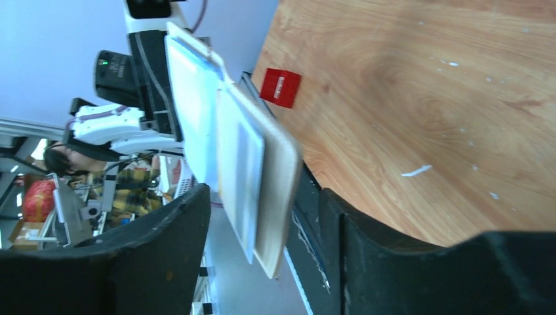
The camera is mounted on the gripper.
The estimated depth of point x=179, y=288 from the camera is 10 centimeters.
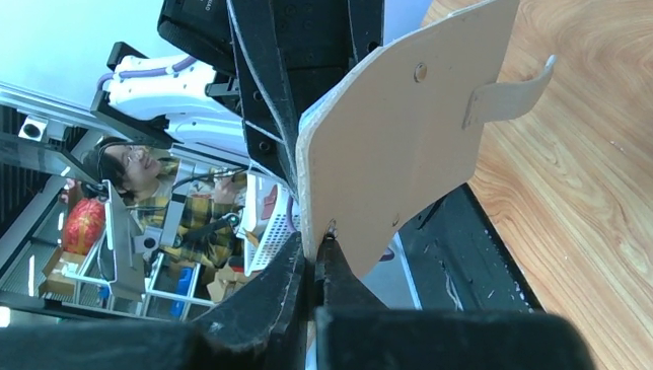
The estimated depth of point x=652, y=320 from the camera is 24 centimeters.
